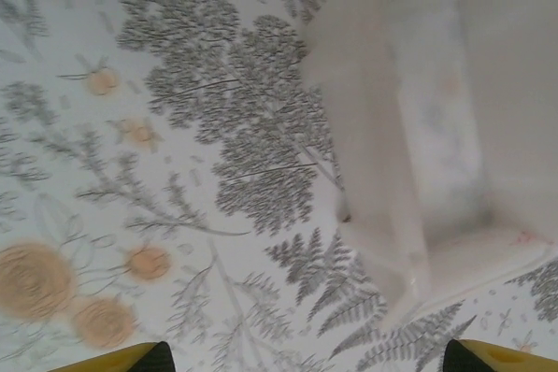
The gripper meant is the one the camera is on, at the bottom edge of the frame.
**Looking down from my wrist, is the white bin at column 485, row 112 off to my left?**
no

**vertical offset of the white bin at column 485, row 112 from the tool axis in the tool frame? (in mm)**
Looks like 35 mm up.

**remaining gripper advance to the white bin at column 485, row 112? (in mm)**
174 mm or so.

